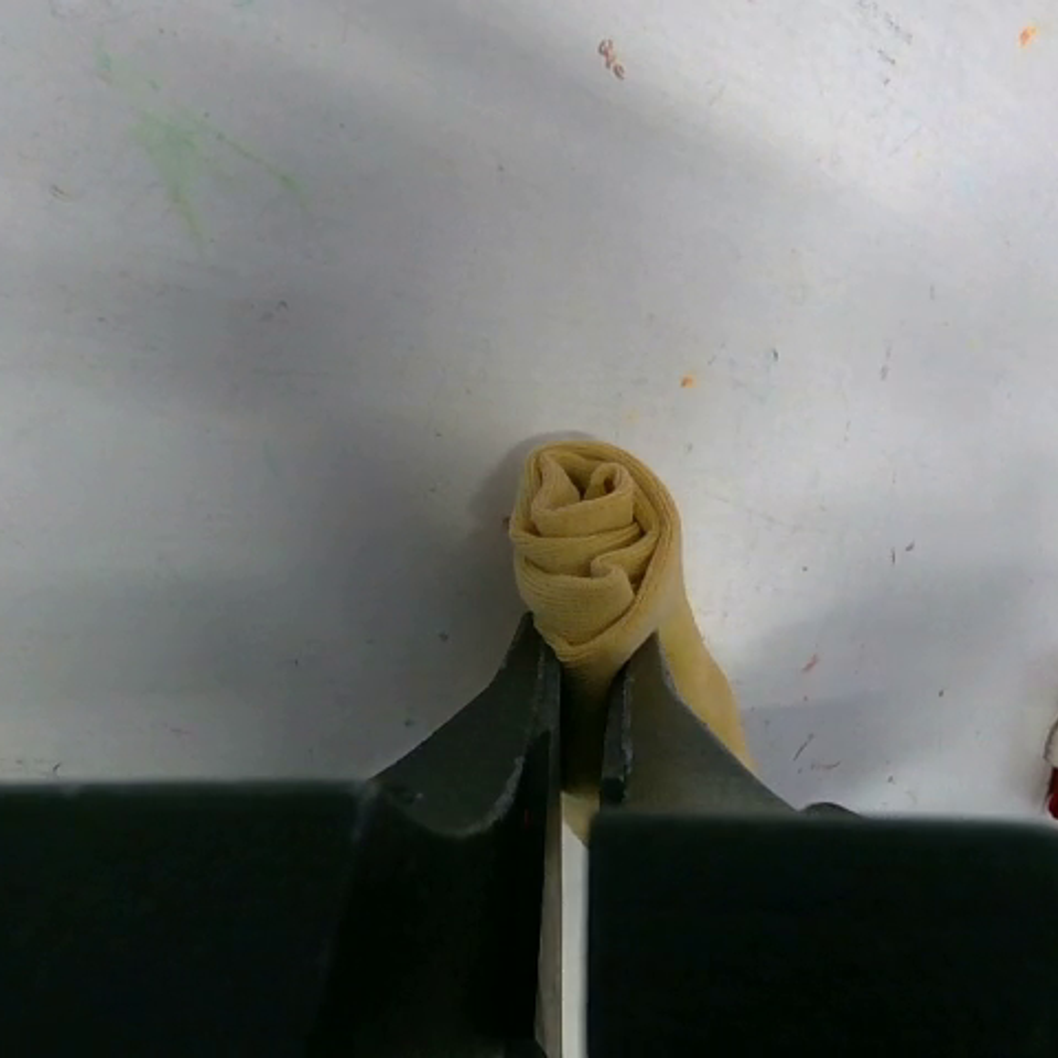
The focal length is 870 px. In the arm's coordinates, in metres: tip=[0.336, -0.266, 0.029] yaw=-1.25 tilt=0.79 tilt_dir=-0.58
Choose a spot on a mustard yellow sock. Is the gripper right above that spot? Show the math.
Mustard yellow sock: pixel (598, 541)
Going straight down, the gripper lands at: (547, 598)
Offset right in the picture ≈ -0.008 m (as if seen from straight overhead; perspective puts the point's pixel right of the landing spot)
Offset up in the picture ≈ 0.024 m
Picture right, in the arm's axes = (cos(yaw), sin(yaw)) = (cos(-1.25), sin(-1.25)) = (0.315, -0.949)
Picture up, in the arm's axes = (-sin(yaw), cos(yaw)) = (0.949, 0.315)
Move = offset right × picture right + offset up × picture up = -0.008 × (0.315, -0.949) + 0.024 × (0.949, 0.315) = (0.020, 0.015) m
New position = tip + move = (0.336, -0.266) + (0.020, 0.015) = (0.356, -0.251) m
Distance to move = √(0.020² + 0.015²) = 0.025 m
Lined up (within 0.02 m)? 0.025 ≥ 0.02, so no
